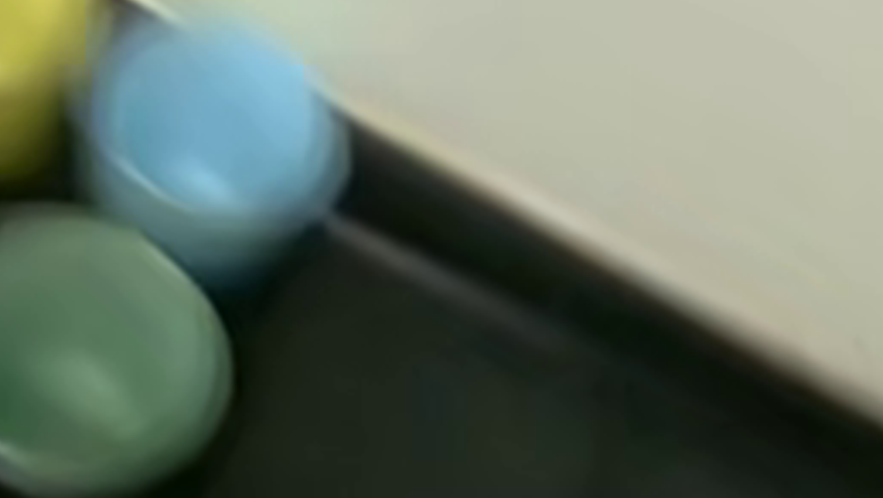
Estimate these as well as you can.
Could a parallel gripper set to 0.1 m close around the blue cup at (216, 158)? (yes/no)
yes
